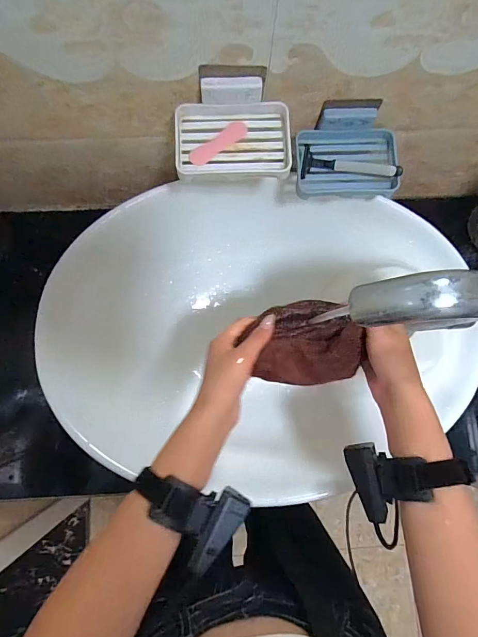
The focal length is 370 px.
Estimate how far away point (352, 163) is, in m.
0.444
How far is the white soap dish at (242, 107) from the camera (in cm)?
39.3
